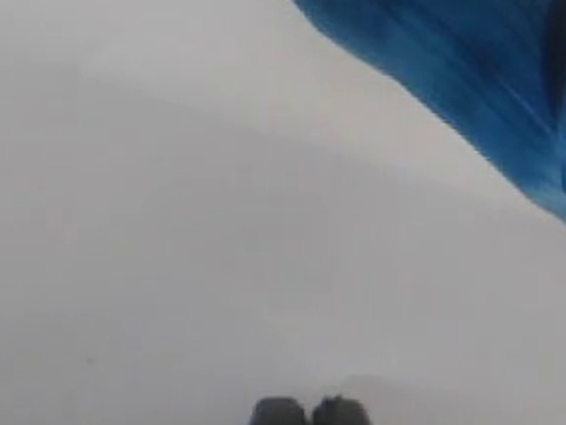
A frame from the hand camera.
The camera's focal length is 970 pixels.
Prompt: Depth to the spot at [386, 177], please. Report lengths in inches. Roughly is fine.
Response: 5 in

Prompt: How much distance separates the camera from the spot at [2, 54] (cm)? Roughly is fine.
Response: 14 cm

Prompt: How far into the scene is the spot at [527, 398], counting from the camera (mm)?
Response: 135 mm

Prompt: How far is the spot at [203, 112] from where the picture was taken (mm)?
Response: 138 mm

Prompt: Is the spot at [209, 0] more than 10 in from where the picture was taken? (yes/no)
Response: no

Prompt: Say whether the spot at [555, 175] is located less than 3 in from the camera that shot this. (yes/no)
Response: no

